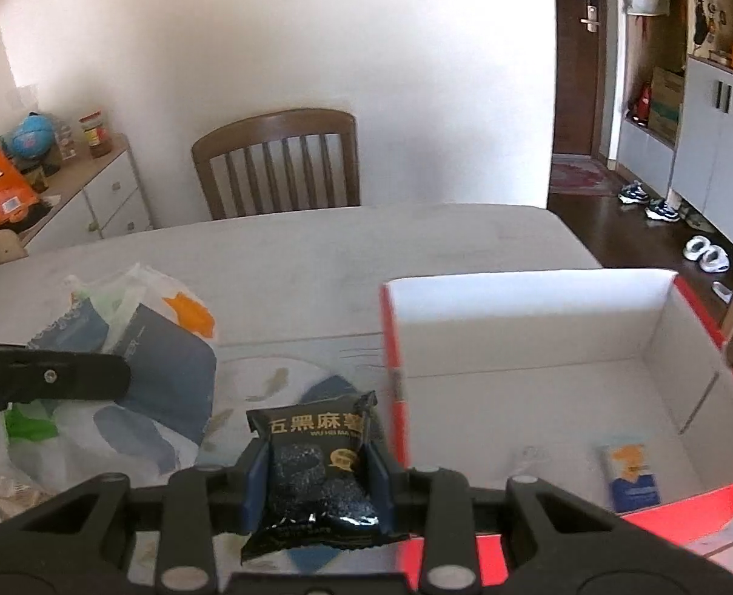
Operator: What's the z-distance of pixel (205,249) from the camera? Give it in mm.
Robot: About 644 mm
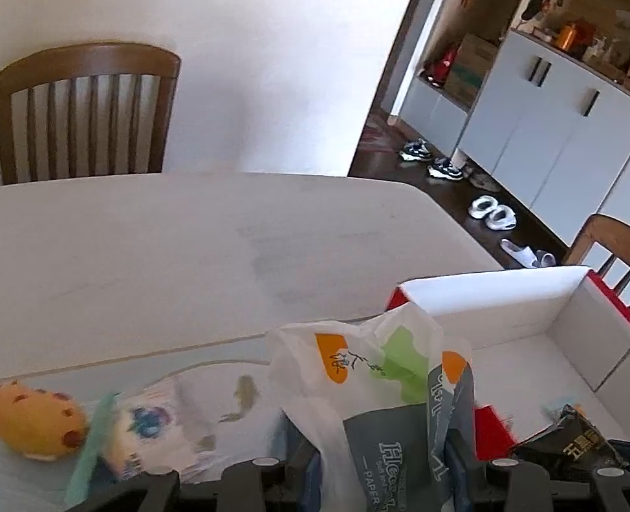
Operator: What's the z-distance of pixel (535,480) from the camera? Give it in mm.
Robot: About 83 mm
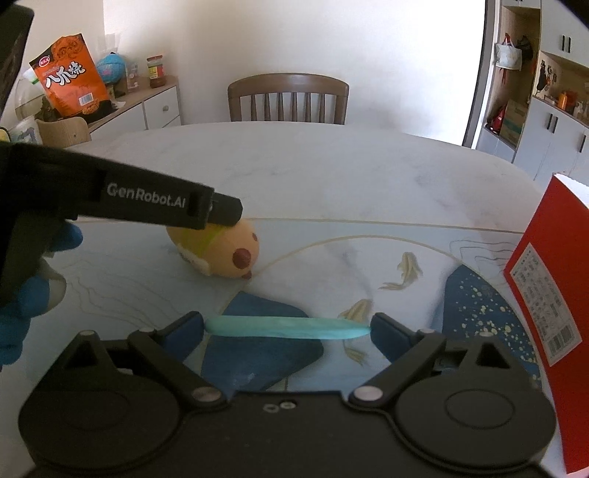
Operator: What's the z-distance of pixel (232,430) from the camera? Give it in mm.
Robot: About 45 mm
